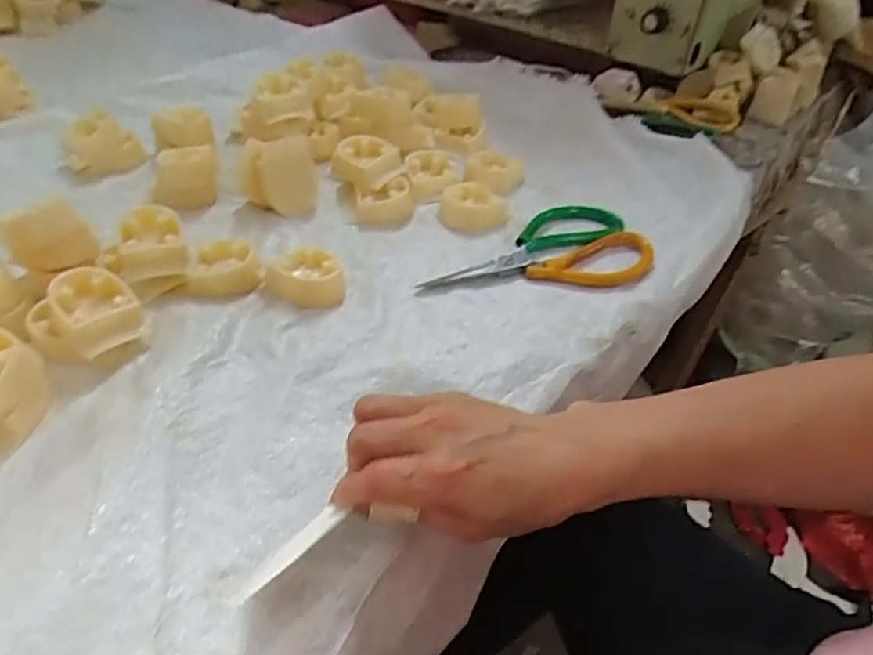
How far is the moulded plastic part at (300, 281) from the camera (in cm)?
44.8
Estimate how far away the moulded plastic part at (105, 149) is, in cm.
57.2
